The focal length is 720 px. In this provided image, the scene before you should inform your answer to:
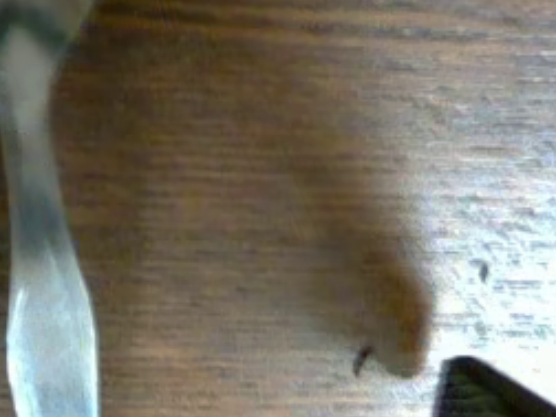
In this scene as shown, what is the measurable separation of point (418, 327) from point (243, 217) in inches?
1.21

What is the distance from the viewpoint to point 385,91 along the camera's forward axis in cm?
8.5

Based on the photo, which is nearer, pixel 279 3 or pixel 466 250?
pixel 279 3

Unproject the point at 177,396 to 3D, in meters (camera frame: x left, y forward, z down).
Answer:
(0.014, 0.102, 0.026)

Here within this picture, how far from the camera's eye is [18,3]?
65 millimetres

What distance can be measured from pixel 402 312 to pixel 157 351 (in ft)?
0.110

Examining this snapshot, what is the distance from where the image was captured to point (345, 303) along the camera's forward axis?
100 millimetres

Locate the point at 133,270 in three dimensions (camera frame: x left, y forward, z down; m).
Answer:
(0.018, 0.090, 0.008)

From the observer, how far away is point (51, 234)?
3.32 inches

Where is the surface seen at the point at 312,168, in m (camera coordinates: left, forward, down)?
(-0.004, 0.089, -0.005)

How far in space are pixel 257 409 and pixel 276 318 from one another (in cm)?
1.6

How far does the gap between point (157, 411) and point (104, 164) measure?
40 mm

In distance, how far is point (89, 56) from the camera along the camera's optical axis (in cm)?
7.5

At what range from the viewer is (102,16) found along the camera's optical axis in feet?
0.241

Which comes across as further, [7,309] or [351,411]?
[351,411]

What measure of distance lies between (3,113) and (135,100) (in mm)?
15

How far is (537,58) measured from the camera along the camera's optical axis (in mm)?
87

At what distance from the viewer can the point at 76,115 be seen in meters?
0.078

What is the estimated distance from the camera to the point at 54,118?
7.8cm

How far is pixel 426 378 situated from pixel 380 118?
42mm

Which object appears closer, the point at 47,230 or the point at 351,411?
the point at 47,230
